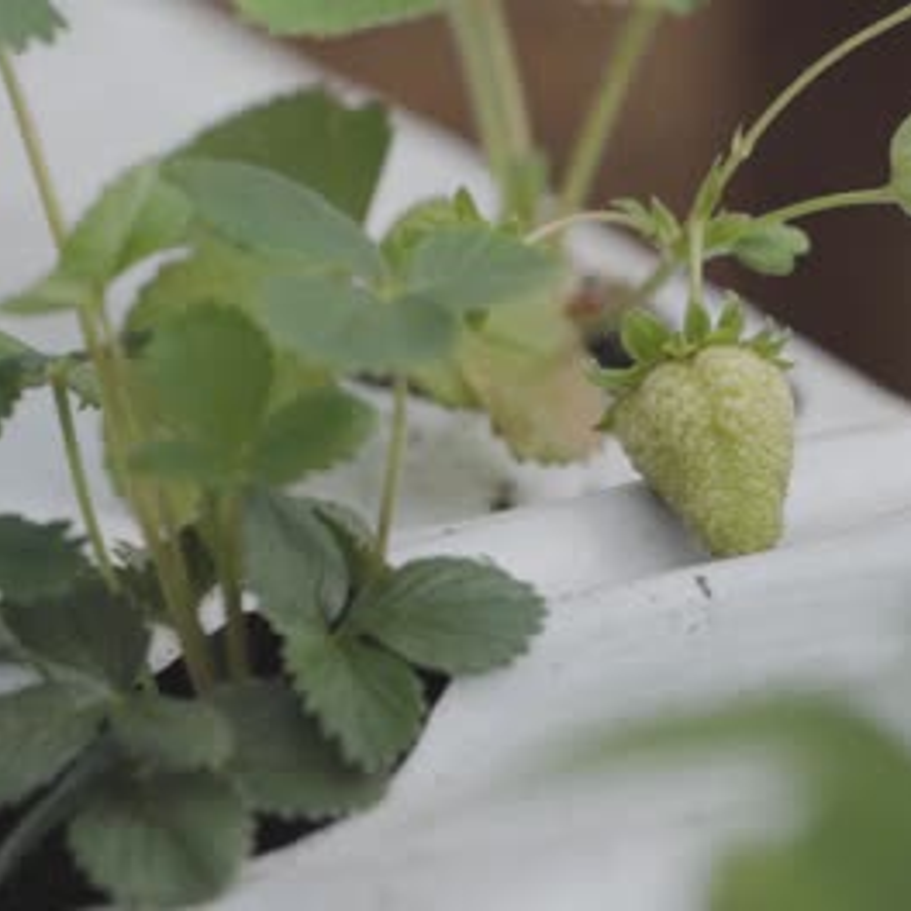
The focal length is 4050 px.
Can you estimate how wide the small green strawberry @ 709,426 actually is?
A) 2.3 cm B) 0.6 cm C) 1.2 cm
A
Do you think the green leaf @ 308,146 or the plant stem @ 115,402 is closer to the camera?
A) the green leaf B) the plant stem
B
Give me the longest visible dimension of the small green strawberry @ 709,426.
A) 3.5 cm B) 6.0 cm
A
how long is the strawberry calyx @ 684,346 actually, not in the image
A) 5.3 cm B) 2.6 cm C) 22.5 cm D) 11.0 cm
B
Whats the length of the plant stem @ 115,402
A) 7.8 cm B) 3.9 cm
A
